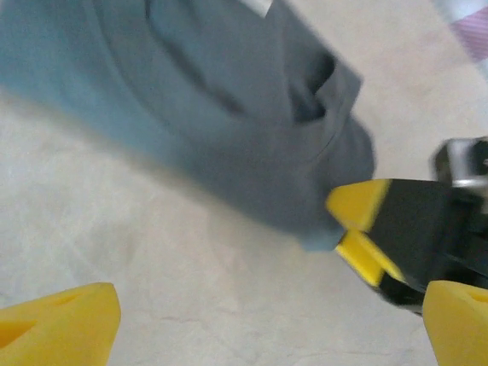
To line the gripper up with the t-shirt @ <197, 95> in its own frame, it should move 4.5 cm to the left and 2.4 cm up.
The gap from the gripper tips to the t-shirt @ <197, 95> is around 15.0 cm.
